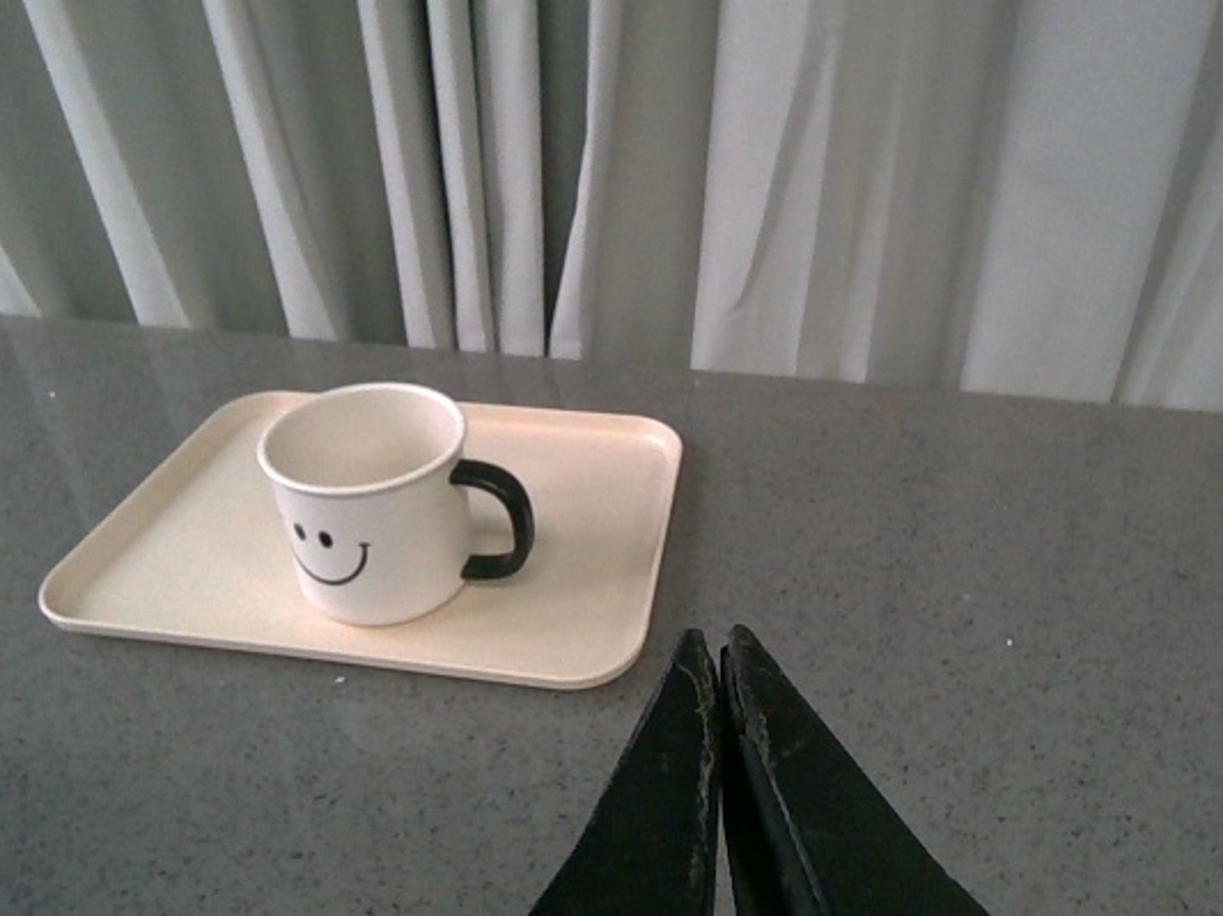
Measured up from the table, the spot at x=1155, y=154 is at 180 mm.
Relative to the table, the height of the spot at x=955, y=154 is 164 mm.
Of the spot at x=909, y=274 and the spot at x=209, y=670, the spot at x=209, y=670 is lower.
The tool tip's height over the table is 236 mm.
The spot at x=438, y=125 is 170 mm above the table.
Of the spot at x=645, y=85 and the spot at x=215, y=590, the spot at x=645, y=85 is higher.
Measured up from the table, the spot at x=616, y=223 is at 109 mm.
